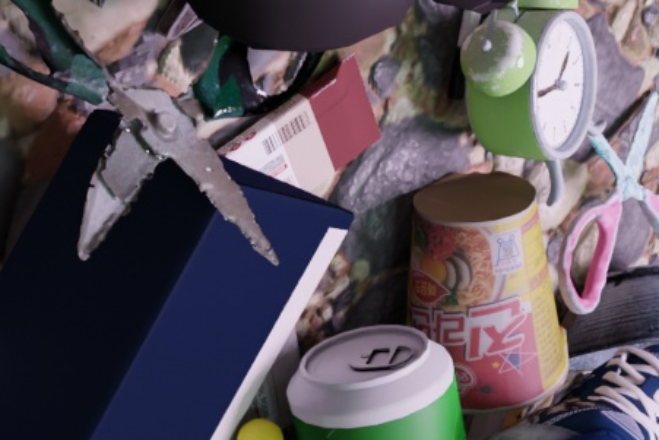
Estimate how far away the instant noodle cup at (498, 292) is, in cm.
75.6
